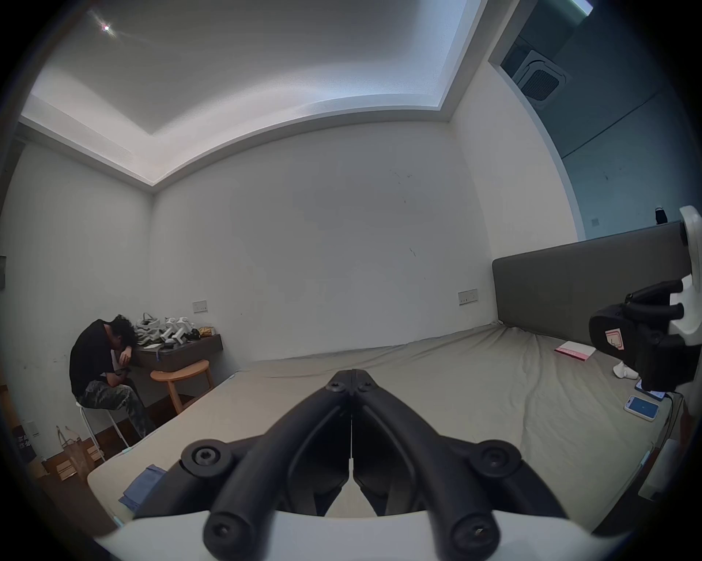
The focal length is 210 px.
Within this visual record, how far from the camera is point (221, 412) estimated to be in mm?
699

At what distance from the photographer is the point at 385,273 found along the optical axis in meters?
1.467

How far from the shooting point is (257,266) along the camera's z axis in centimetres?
149.6

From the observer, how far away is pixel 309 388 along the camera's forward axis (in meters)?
0.957

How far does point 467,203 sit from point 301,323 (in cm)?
162.0

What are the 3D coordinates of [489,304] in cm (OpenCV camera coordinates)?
(111.3, 18.6, 142.9)

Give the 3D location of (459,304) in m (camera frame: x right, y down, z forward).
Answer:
(0.820, 0.179, 1.442)

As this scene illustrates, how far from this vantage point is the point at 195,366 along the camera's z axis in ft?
3.427

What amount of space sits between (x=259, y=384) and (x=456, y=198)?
6.324 ft

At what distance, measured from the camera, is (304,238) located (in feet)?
4.890

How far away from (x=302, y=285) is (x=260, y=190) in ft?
2.911

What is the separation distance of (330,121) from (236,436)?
214.9 centimetres

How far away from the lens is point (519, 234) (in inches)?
42.76

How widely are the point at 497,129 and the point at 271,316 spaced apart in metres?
2.167

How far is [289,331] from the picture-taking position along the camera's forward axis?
1476mm

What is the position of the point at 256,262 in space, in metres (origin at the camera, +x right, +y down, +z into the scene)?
(-0.730, -0.144, 1.497)

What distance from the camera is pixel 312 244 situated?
1488mm

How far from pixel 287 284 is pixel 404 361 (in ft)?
3.148
